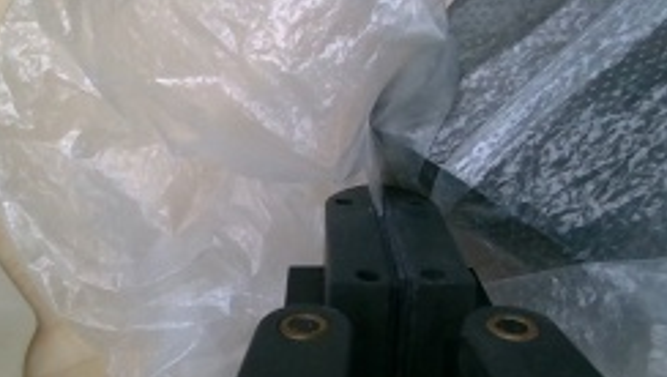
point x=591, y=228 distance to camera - 4.2 inches.
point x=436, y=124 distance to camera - 5.0 inches.
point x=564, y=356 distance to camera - 2.7 inches.
